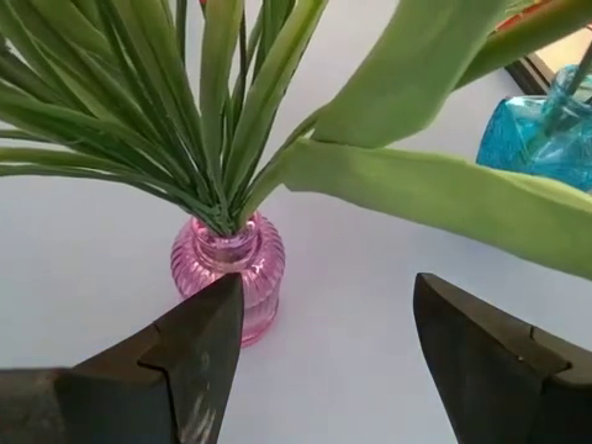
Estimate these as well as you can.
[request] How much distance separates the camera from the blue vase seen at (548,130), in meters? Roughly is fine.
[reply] approximately 0.28 meters
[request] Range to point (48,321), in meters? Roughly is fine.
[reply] approximately 0.26 meters
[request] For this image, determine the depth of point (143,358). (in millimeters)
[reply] approximately 61 millimeters
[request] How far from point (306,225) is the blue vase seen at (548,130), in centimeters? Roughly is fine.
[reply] approximately 18 centimeters
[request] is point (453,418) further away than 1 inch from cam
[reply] yes
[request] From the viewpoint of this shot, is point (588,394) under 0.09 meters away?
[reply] yes
